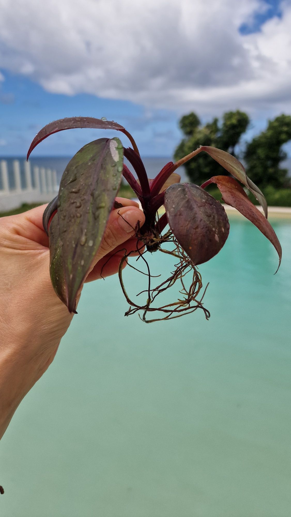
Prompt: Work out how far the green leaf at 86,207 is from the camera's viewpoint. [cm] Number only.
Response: 26.4

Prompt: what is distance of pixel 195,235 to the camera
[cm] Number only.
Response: 28.2

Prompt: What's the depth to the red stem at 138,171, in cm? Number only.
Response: 35.5

